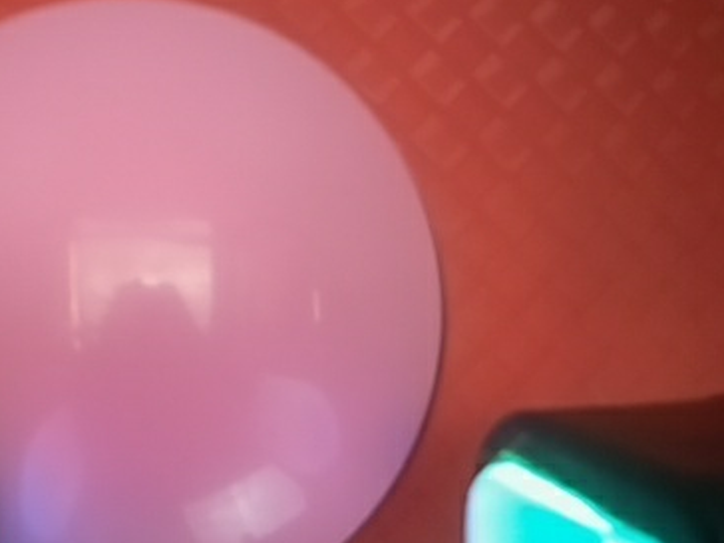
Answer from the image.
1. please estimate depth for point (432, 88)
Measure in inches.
Approximately 4.6 inches.
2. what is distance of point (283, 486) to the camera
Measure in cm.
That's 7.0 centimeters.
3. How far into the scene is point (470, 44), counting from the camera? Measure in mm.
It's 120 millimeters away.
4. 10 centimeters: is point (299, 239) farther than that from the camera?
no
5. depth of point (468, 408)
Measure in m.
Its depth is about 0.112 meters.
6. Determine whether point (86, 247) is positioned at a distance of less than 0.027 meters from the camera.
no
